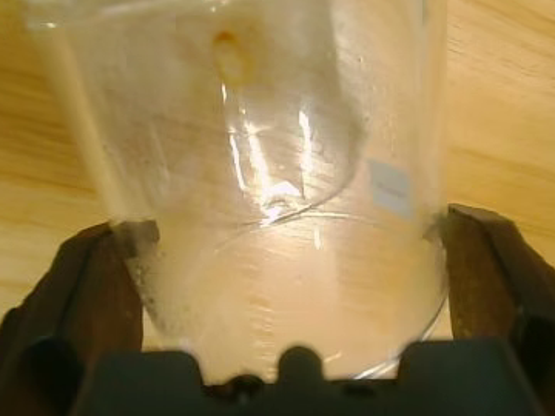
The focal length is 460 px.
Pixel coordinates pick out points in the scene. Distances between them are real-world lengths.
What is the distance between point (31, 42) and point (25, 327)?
2.63 inches

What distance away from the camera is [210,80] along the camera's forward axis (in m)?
0.107

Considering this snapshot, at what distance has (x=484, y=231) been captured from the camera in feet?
0.306

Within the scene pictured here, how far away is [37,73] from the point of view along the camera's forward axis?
111mm

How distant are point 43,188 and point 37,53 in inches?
1.43

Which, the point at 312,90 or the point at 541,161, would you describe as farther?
the point at 541,161

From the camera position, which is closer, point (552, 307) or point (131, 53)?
point (552, 307)

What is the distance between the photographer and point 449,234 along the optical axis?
10.5 centimetres

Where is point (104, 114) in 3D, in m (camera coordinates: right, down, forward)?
(-0.040, -0.021, 0.109)

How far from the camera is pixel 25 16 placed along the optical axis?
104 millimetres

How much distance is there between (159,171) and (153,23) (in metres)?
0.032

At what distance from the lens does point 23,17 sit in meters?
0.104

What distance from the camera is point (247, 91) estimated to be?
10.9 cm

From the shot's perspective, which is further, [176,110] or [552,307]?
[176,110]

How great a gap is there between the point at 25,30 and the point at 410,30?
0.089 m

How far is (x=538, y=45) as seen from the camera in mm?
129

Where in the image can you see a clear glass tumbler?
(242,104)

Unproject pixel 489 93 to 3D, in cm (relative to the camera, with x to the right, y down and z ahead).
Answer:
(6.1, -3.3, 13.4)
